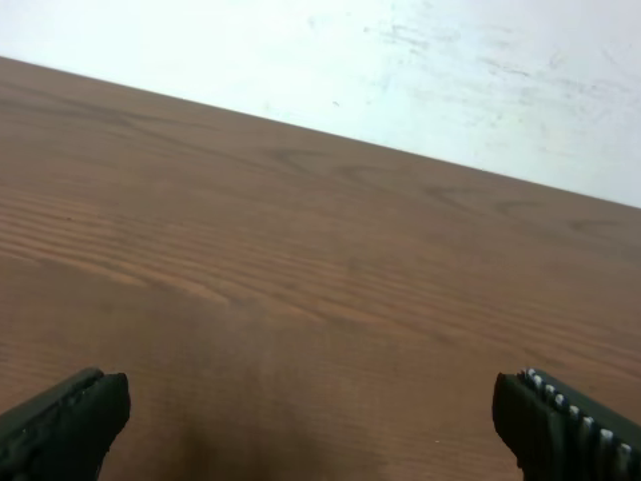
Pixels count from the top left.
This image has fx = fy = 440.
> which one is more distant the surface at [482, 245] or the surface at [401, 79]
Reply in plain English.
The surface at [401, 79] is deeper.
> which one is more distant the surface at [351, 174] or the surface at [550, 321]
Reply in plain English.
The surface at [351, 174] is deeper.
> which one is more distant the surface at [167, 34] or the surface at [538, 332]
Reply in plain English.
The surface at [167, 34] is deeper.
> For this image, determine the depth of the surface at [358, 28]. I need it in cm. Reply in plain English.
Approximately 52.4 centimeters.
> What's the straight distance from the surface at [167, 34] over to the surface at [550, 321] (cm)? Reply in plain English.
Around 53.6 centimeters, point to point.
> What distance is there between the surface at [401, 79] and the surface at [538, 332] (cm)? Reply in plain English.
That's roughly 34.9 centimeters.
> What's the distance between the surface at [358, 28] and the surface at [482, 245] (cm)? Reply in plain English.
Around 29.7 centimeters.
